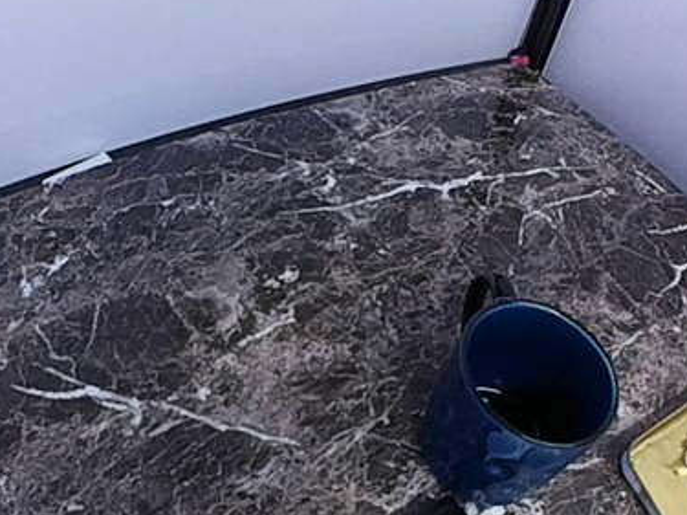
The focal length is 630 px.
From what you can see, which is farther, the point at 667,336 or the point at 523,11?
the point at 523,11

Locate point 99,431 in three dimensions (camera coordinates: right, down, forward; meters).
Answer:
(-0.135, 0.096, 0.321)

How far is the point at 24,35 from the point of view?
0.39 metres

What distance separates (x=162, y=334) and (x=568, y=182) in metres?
0.40

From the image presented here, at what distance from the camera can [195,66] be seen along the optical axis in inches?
20.10

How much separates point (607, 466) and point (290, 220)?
0.923ft

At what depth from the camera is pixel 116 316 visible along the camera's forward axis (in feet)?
1.24

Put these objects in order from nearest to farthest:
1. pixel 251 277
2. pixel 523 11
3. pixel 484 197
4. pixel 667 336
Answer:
pixel 251 277
pixel 667 336
pixel 484 197
pixel 523 11

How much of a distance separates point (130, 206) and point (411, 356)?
229mm

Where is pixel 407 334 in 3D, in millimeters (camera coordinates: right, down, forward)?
(42, 50, 411)

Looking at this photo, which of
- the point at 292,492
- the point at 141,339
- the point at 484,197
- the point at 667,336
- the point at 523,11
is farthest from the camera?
the point at 523,11

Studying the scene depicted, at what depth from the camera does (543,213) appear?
1.747 ft

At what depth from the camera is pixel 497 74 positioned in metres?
0.70

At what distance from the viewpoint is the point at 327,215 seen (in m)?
0.48

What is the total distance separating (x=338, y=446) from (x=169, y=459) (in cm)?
9.5

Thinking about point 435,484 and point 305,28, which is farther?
point 305,28

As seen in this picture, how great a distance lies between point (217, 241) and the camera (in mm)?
436

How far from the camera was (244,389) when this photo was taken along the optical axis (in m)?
0.36

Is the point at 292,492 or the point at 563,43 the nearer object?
the point at 292,492

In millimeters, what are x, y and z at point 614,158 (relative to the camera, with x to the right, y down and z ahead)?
(290, -109, 628)

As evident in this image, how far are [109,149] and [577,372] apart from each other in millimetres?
407

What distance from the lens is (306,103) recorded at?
0.58 m

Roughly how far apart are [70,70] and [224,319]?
9.12 inches
